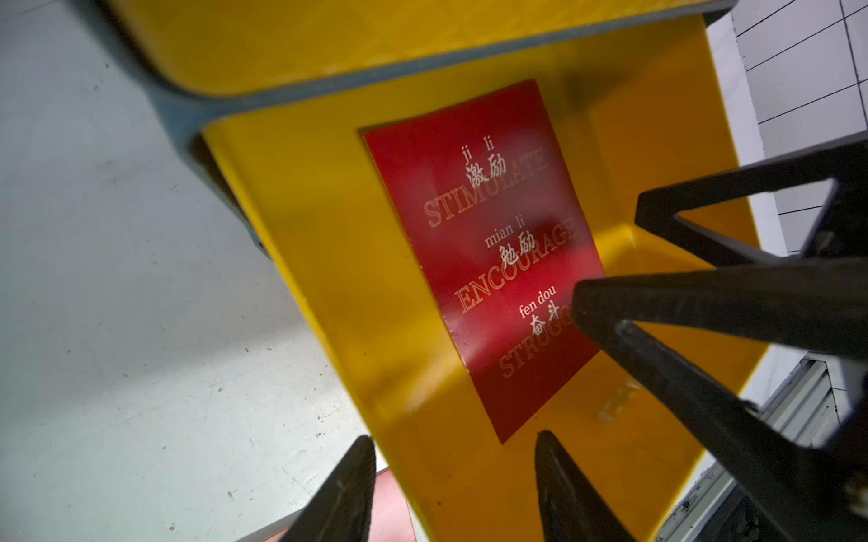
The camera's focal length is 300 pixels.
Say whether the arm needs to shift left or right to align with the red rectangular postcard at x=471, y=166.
Right
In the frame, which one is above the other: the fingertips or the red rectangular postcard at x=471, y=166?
The red rectangular postcard at x=471, y=166
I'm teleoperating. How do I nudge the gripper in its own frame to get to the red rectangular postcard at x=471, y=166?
1.1 centimeters right, 6.6 centimeters up and 8.3 centimeters forward
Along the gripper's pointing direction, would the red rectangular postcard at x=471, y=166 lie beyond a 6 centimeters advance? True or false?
True
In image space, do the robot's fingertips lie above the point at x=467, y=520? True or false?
True
